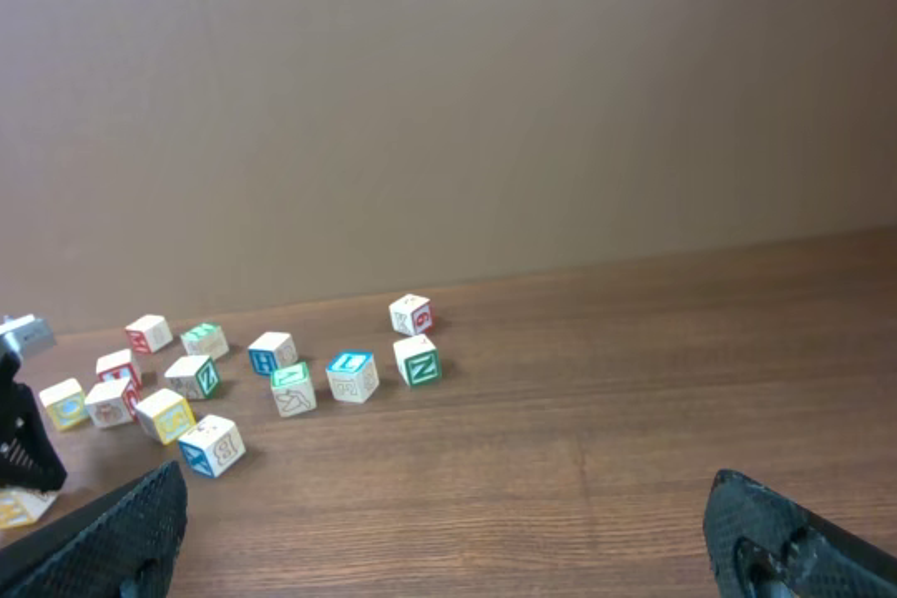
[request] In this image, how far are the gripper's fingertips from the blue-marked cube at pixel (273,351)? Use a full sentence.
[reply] From the fingertips, the distance to the blue-marked cube at pixel (273,351) comes to 428 mm.
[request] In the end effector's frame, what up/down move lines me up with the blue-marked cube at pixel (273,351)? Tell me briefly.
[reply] Shift 178 mm down.
